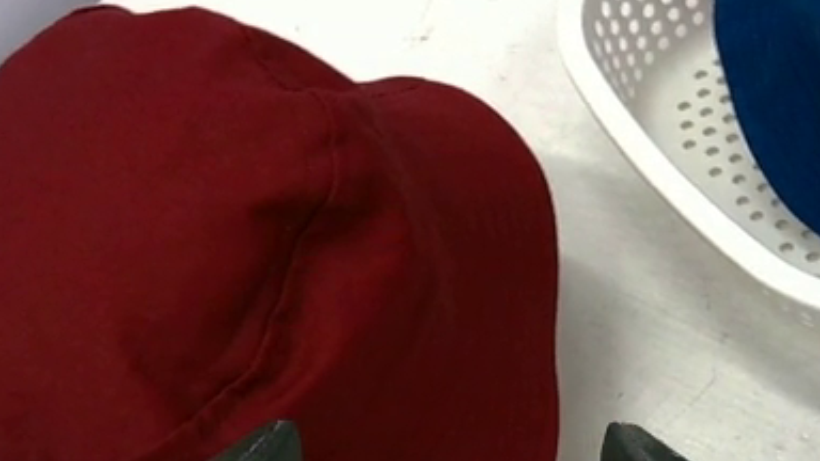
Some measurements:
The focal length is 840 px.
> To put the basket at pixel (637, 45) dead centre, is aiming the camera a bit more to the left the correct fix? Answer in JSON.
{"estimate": "no"}
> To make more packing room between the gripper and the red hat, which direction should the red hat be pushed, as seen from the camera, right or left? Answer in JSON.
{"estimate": "left"}
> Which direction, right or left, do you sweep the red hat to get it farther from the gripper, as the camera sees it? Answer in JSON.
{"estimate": "left"}
